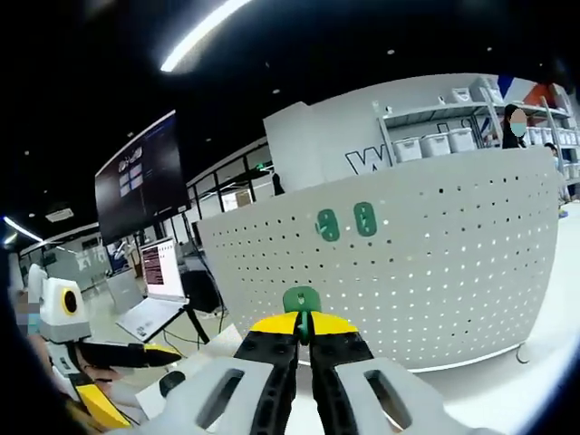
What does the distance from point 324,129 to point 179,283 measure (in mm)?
2712

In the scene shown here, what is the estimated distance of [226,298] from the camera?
1.398 feet

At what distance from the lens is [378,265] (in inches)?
9.39

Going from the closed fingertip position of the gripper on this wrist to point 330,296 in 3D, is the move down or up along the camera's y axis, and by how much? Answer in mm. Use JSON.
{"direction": "down", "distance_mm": 61}

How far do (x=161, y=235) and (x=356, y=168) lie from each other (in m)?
2.466

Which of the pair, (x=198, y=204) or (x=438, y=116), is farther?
(x=198, y=204)

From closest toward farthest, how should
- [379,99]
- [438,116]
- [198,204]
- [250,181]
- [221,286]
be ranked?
[221,286] → [438,116] → [379,99] → [250,181] → [198,204]

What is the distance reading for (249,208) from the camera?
318 mm

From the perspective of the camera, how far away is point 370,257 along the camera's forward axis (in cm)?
24.2

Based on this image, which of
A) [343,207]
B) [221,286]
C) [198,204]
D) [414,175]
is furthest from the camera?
[198,204]

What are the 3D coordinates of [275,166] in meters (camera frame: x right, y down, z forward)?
(-0.396, -0.878, 2.866)

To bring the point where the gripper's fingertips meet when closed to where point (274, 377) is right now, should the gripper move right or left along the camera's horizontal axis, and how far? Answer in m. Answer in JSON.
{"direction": "left", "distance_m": 0.020}

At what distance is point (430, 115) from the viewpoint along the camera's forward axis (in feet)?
5.556

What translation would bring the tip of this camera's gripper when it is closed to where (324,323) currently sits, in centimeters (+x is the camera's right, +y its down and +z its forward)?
(0.1, -0.4, -3.9)

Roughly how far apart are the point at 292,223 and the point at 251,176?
3.894 m

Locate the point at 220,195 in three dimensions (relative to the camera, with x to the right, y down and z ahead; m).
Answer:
(-1.951, -0.668, 4.314)

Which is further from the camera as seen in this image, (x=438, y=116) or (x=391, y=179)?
(x=438, y=116)

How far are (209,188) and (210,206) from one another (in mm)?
484

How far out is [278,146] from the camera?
2.792 meters

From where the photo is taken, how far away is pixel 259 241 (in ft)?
1.068

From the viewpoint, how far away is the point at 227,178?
4239 mm

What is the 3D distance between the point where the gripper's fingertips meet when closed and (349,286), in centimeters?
15.5

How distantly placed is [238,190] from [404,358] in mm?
4348

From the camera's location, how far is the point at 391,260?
9.10 inches

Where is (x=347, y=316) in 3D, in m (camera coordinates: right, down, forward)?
(0.074, 0.152, 0.278)

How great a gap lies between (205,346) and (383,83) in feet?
10.792

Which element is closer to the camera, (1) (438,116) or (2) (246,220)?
(2) (246,220)
